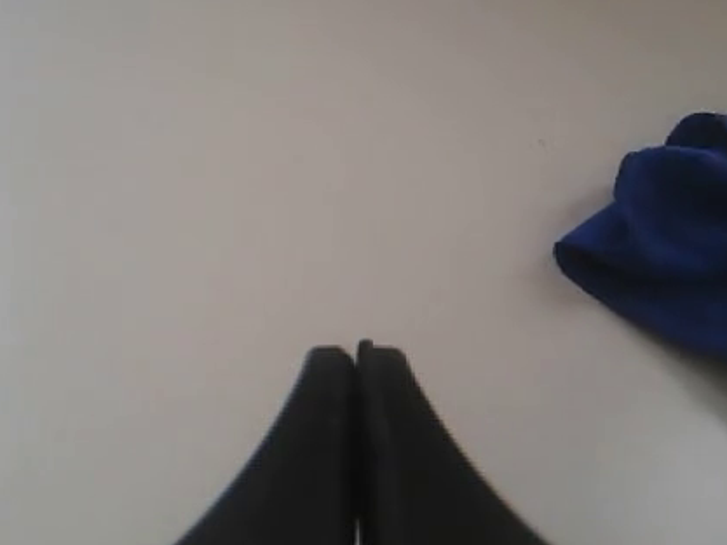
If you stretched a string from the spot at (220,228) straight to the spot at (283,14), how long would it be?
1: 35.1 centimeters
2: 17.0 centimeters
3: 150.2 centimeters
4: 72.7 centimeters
2

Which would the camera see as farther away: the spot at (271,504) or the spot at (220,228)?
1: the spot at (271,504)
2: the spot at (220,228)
2

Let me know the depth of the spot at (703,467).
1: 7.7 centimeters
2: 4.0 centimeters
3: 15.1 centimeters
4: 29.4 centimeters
4

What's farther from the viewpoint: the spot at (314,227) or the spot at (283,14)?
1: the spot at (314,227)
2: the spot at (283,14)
2

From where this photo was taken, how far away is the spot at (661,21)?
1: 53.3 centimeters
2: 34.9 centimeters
1

